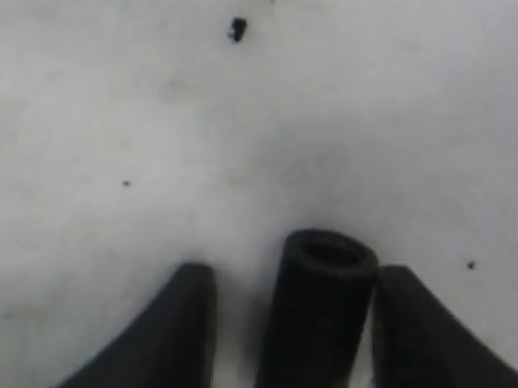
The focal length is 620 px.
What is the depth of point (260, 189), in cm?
12.4
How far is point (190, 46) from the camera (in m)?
0.113
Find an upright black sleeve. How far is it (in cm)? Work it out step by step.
Position in the image: (318, 329)
Edge pixels: (265, 323), (357, 346)
Size in pixels = sqrt((357 - 265)^2 + (346 - 323)^2) = 95 px
Real size ≈ 1.8 cm
Depth = focal length * real size / size in pixels = 620 * 1.8 / 95 = 11.7 cm
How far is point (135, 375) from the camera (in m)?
0.077
